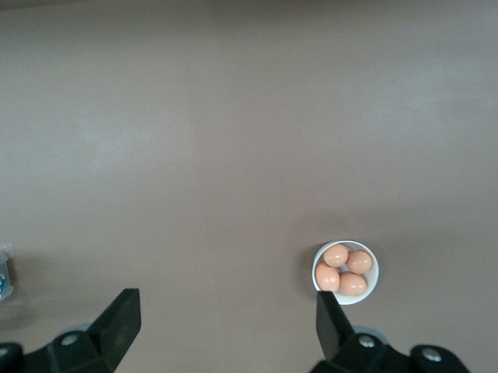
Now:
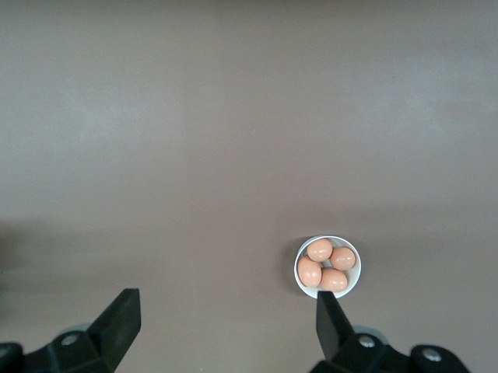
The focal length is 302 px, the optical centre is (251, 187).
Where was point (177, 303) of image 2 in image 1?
[199, 318]
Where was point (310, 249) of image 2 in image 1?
[327, 255]
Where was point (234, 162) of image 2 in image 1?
[245, 175]
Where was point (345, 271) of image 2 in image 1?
[363, 274]
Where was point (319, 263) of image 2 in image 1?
[336, 269]
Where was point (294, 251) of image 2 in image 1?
[311, 258]
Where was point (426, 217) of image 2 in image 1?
[438, 215]
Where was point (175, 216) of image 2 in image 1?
[192, 233]
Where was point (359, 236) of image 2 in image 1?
[373, 239]
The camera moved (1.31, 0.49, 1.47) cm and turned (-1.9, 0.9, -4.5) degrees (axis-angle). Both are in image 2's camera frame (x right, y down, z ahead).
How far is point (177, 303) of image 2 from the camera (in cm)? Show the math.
In image 1: (199, 318)
Lens distortion: small
With the camera's turn undone = (199, 318) rotated by (1.9, -0.9, 4.5) degrees = (185, 302)
Parallax in x = 185 - 177 = 8 px, too small to triangulate
Estimated depth ≈ 58.1 cm
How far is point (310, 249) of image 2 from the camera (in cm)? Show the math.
In image 1: (327, 255)
Lens distortion: small
With the camera's turn undone = (327, 255) rotated by (1.9, -0.9, 4.5) degrees = (316, 250)
Parallax in x = 316 - 310 = 6 px, too small to triangulate
Estimated depth ≈ 52.5 cm
